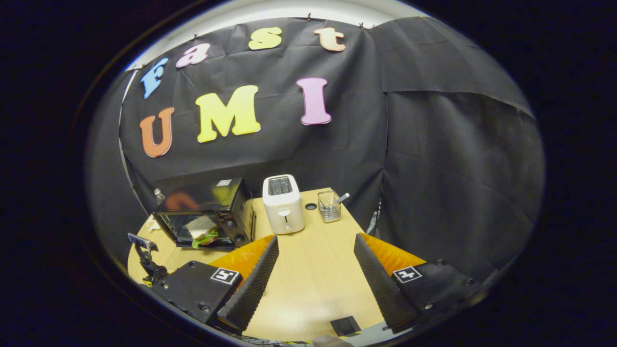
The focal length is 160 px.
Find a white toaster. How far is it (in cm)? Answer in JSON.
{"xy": [281, 192], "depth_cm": 50.8}
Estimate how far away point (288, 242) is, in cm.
47.8
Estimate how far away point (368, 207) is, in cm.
109.3
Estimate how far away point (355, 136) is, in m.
0.87
